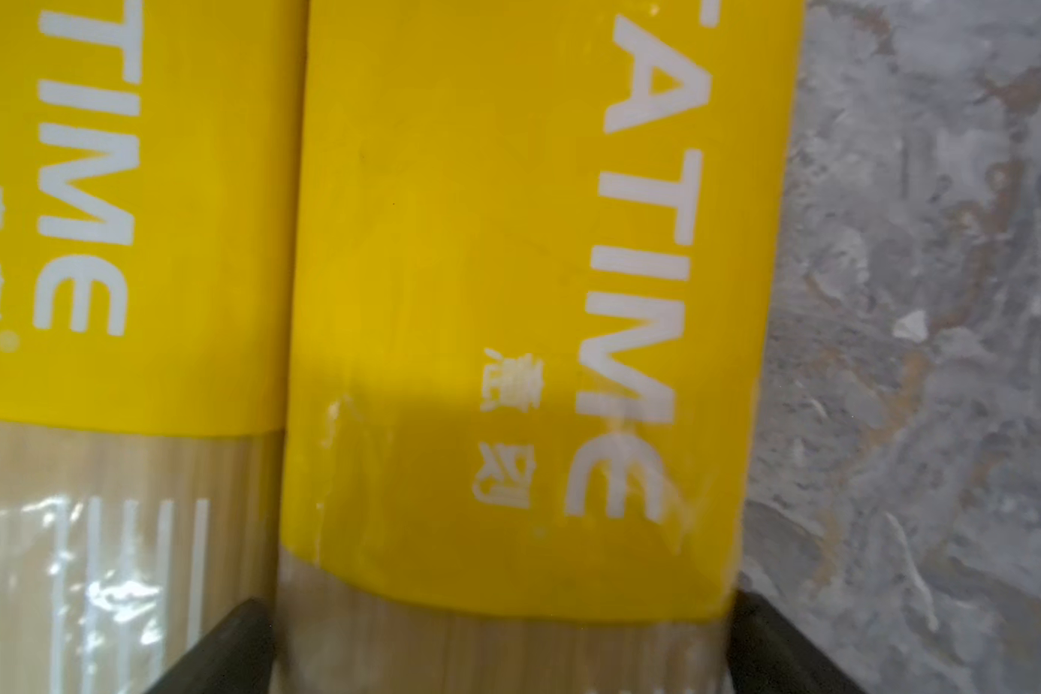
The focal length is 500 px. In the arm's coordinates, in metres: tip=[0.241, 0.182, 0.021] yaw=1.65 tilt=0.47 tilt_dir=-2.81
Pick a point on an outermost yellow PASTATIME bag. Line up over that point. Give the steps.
Outermost yellow PASTATIME bag: at (555, 48)
Going straight down, the gripper lands at: (502, 628)
Gap right in the image ≈ 0.010 m
Gap up in the image ≈ 0.092 m
Image right, in the arm's axes = (cos(yaw), sin(yaw)) = (cos(1.65), sin(1.65)) = (-0.079, 0.997)
Image up, in the arm's axes = (-sin(yaw), cos(yaw)) = (-0.997, -0.079)
Move = gap right * image right + gap up * image up = 0.010 * (-0.079, 0.997) + 0.092 * (-0.997, -0.079) = (-0.093, 0.003) m
Target = tip + move = (0.241, 0.182) + (-0.093, 0.003) = (0.148, 0.185) m
Distance to move = sqrt((-0.093)^2 + 0.003^2) = 0.093 m
Lined up to begin with (within 0.02 m)? 0.093 >= 0.02, so no
